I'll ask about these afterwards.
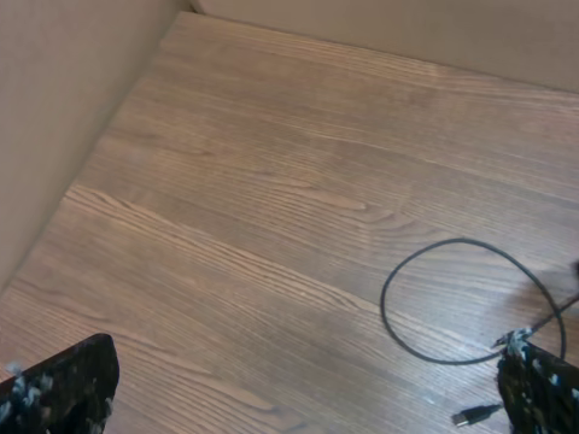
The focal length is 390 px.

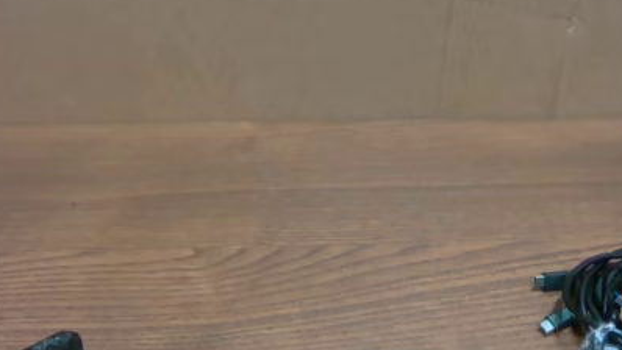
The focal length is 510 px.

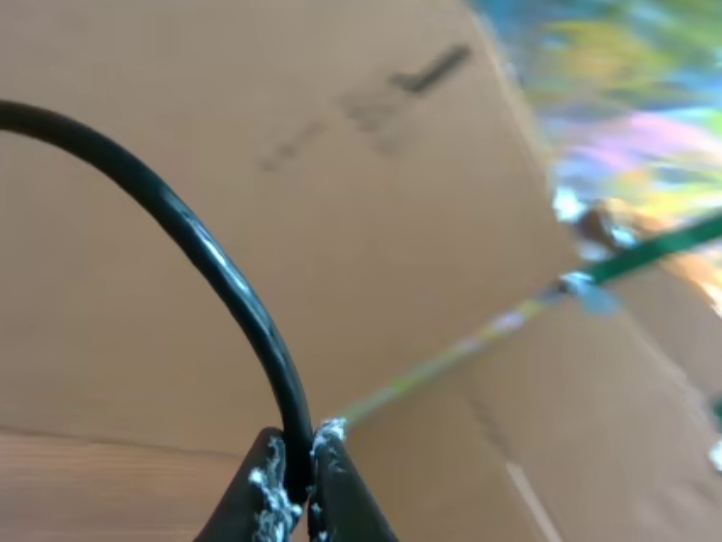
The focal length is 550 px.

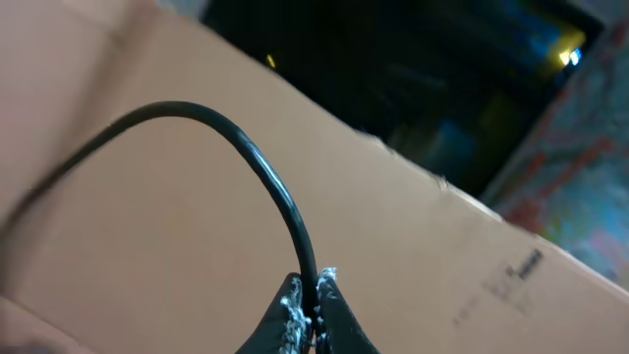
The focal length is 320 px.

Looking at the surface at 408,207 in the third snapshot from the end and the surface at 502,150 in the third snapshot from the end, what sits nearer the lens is the surface at 408,207 in the third snapshot from the end.
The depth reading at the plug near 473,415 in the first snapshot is 16.7 in.
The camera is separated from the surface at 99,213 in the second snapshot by 17.9 in.
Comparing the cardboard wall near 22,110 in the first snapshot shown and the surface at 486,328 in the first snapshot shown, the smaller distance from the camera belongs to the surface at 486,328 in the first snapshot shown.
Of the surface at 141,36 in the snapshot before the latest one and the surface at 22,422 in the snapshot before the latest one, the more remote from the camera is the surface at 22,422 in the snapshot before the latest one.
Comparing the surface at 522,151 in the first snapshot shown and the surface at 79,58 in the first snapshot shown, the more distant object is the surface at 79,58 in the first snapshot shown.
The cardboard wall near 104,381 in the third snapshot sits 28.0 in from the camera.
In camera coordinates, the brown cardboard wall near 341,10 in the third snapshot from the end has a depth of 22.4 in.
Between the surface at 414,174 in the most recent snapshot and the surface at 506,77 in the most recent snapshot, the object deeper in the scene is the surface at 506,77 in the most recent snapshot.
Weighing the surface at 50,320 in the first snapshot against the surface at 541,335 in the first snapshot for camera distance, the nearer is the surface at 541,335 in the first snapshot.
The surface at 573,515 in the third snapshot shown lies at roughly 36.9 in from the camera.
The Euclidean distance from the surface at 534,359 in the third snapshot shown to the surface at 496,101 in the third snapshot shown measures 23.0 in.
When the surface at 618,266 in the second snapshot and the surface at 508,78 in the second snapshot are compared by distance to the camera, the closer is the surface at 618,266 in the second snapshot.
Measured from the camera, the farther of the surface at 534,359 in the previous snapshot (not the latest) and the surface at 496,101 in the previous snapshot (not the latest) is the surface at 534,359 in the previous snapshot (not the latest).
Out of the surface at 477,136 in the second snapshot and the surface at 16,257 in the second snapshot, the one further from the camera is the surface at 477,136 in the second snapshot.
